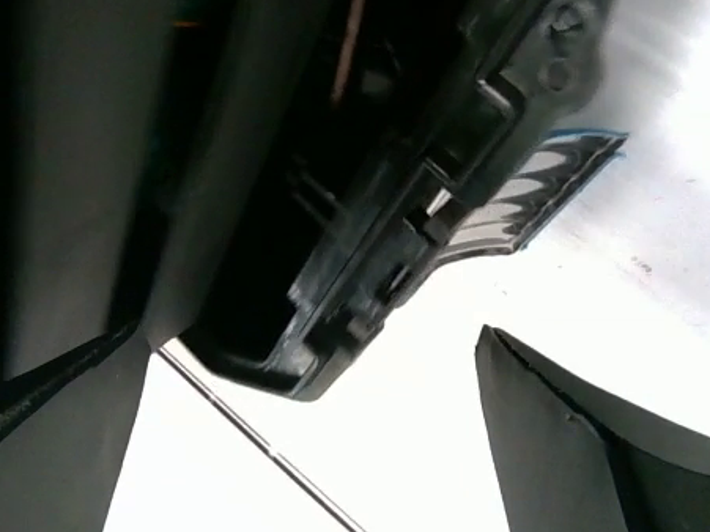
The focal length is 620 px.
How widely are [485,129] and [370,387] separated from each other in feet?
0.836

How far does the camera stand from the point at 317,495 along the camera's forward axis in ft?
1.501

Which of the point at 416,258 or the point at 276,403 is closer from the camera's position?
the point at 416,258

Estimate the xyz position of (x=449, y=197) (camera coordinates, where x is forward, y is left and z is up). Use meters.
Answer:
(0.147, -0.022, 0.016)

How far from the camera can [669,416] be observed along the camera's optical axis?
10.13 inches

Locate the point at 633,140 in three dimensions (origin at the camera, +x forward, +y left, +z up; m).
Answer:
(0.217, -0.097, 0.044)

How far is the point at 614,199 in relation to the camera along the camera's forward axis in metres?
0.231

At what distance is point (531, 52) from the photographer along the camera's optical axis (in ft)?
0.406

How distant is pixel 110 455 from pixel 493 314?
20.0 cm

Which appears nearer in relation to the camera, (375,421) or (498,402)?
(498,402)

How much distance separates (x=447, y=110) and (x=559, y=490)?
8.0 cm

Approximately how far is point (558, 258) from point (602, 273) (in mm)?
18

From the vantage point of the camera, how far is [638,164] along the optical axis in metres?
0.220

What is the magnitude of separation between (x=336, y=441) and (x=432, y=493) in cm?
7.3

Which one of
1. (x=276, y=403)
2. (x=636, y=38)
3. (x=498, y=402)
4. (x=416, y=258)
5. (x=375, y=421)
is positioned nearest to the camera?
(x=498, y=402)

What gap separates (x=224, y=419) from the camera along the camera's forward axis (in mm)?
490

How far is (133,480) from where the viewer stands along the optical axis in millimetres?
687

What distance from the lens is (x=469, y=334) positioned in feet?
0.992

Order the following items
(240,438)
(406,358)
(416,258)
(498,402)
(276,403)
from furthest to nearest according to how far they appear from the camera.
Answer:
1. (240,438)
2. (276,403)
3. (406,358)
4. (416,258)
5. (498,402)

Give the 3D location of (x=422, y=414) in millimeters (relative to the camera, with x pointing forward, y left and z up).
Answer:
(350, -38, -84)

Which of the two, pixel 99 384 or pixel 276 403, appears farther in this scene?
pixel 276 403

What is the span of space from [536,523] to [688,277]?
0.508ft

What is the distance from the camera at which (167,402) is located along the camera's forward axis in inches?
21.28
